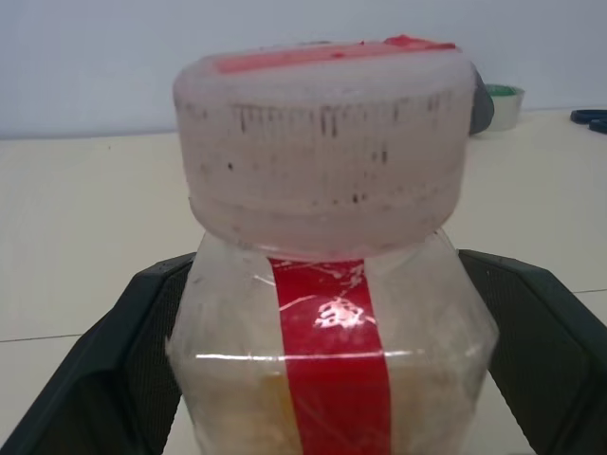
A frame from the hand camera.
- Determine whether the surface at (6,289) is located at a distance greater than 0.1 m from the camera. Write 1 for yes and 0 for no.
= 1
- Less than 0.03 m from the camera: is that where the surface at (527,308) is? Write 1 for yes and 0 for no.
= 0
- How far apart, point to point, are the surface at (570,310) and the surface at (137,298)? Answer in meters. Digits only.
= 0.077
- distance from the surface at (121,301) to the surface at (531,301)? Answer in meters. Digits only.
= 0.075
